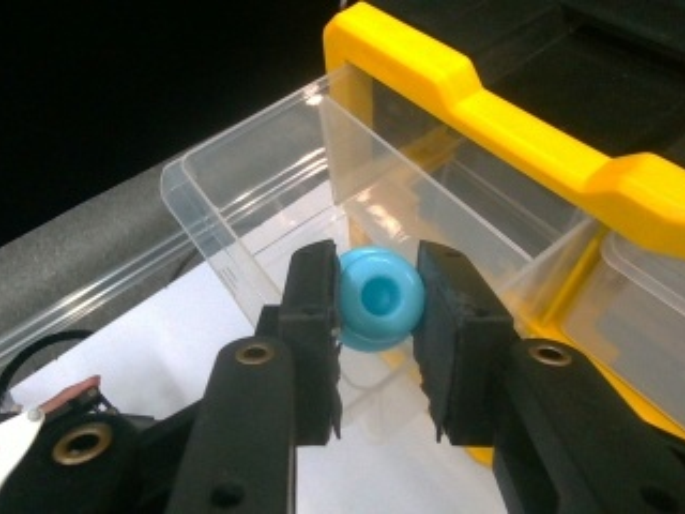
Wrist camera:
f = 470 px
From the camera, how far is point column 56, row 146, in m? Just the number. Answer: 1.139
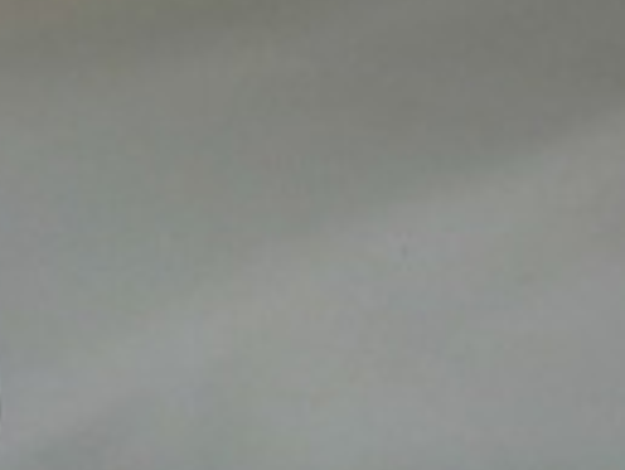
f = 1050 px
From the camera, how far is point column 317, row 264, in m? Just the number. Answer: 0.196
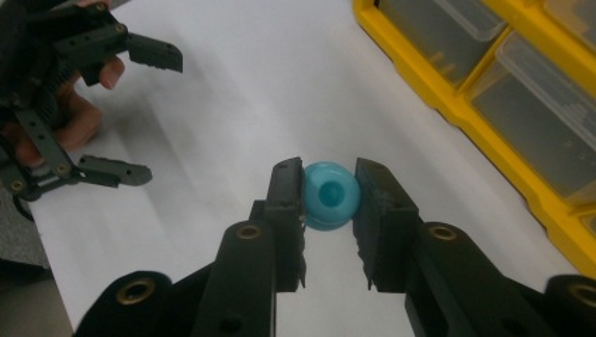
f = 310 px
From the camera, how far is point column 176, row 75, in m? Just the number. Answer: 0.318
